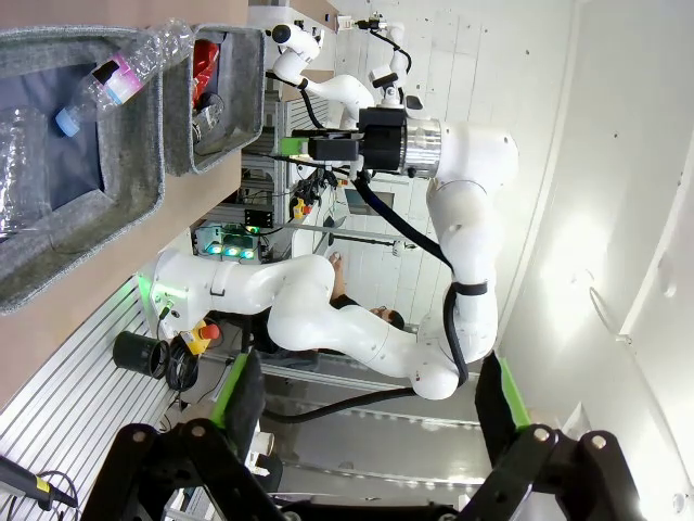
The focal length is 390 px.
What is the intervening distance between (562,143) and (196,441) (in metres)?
3.47

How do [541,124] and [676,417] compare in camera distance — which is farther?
[541,124]

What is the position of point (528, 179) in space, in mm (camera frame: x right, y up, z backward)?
(1537, 747, -3126)

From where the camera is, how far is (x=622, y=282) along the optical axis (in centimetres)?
194.3

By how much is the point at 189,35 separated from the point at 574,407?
2.83 meters

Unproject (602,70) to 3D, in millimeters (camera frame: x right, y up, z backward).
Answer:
(1774, 1382, -2133)

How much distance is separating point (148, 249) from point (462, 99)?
300.2 cm

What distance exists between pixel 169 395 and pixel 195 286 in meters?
0.37

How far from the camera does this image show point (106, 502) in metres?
0.07

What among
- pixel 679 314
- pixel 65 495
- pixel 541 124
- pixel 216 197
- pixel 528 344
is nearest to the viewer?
pixel 65 495

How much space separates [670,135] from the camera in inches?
59.15

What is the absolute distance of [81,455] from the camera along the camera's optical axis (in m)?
0.56

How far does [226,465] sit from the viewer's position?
81 millimetres

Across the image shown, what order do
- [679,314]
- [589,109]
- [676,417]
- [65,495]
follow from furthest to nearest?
[589,109], [679,314], [676,417], [65,495]

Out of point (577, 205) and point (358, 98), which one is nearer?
point (358, 98)

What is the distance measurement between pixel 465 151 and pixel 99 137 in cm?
48.3

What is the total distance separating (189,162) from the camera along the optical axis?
1.642 ft

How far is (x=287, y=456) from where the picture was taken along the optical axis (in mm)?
2771

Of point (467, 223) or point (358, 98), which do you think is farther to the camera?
point (358, 98)

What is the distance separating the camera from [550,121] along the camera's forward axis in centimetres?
284.3

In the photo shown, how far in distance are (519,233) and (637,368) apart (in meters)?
1.90

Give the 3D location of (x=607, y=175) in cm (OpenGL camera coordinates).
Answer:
(169.1, 59.7, -216.7)

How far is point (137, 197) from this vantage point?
1.465 feet
